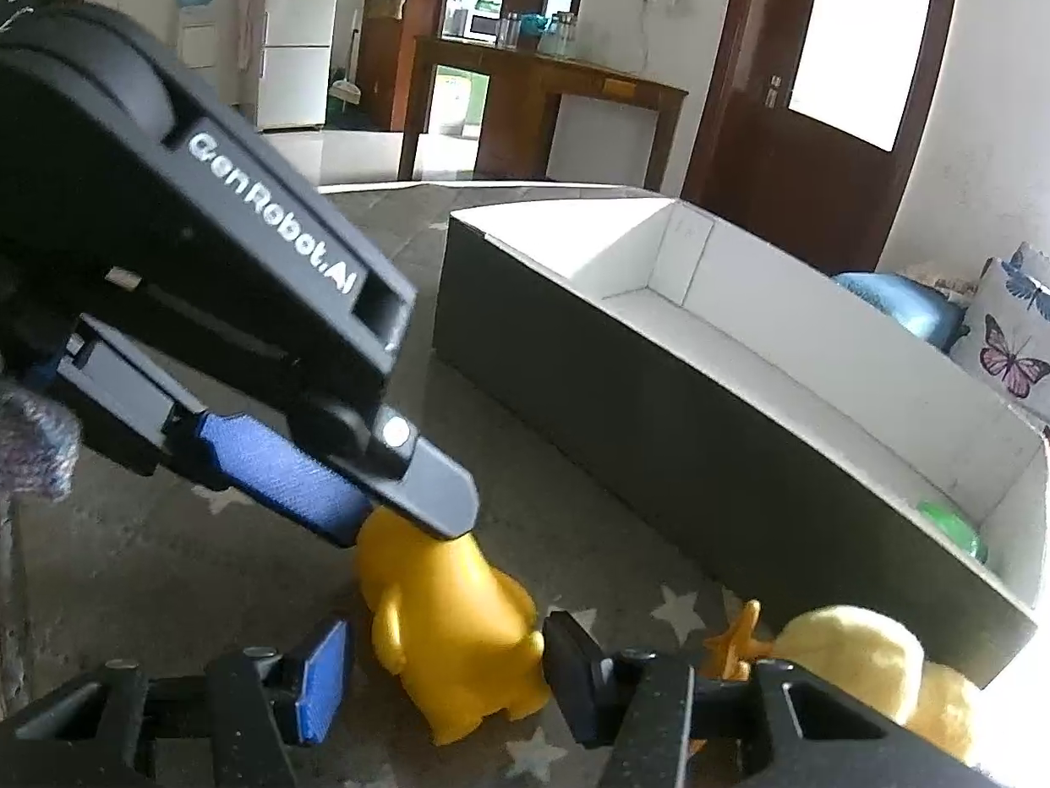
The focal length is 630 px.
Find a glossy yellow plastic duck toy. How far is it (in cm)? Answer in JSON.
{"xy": [455, 630], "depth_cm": 12.8}
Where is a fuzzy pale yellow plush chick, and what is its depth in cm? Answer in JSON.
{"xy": [863, 666], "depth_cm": 11.4}
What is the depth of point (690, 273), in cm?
36.0
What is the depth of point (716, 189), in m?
2.122
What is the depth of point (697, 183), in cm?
210.1
